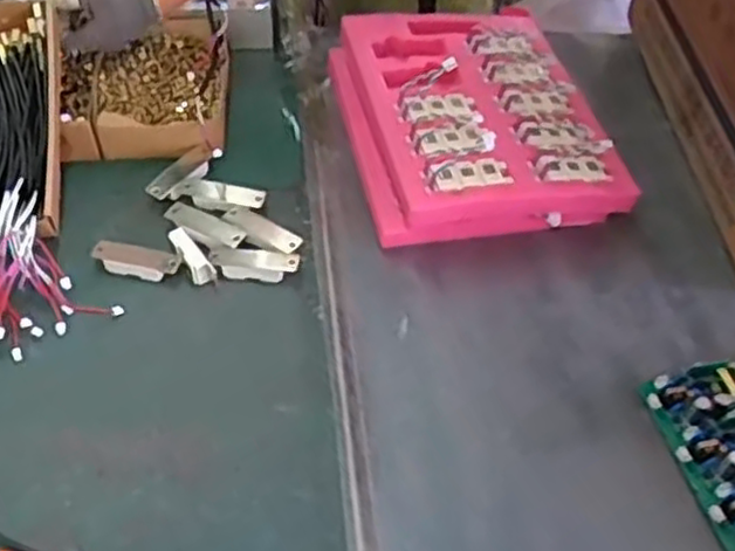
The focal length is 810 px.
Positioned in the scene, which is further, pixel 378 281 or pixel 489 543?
pixel 378 281

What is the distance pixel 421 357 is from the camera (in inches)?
29.66

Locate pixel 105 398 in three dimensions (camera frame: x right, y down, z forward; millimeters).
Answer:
(-233, 109, 705)

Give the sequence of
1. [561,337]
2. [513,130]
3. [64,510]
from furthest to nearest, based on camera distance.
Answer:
[513,130] > [561,337] > [64,510]

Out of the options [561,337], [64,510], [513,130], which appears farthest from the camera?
[513,130]

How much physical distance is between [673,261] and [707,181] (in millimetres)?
111

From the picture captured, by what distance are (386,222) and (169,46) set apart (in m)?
0.372

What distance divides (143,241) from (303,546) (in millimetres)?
355

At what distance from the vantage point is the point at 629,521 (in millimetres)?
660

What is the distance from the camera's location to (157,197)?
2.801ft

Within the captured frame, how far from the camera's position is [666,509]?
67.3cm

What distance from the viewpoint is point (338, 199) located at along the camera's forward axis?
88.6 centimetres

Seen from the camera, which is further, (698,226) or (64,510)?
(698,226)

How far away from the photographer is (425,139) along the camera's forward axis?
832 millimetres

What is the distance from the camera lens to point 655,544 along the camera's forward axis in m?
0.652

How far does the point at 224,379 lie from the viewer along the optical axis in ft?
2.368

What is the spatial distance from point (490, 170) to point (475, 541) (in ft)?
1.193

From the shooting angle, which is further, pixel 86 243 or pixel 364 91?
pixel 364 91

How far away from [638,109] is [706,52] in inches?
5.42

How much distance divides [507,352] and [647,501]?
0.175m

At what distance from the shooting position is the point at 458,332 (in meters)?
0.774

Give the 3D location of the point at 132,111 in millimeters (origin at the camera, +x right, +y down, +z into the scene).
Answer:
(-264, -184, 901)

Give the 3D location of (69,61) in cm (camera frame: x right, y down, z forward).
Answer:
(-37.0, -26.5, 99.2)
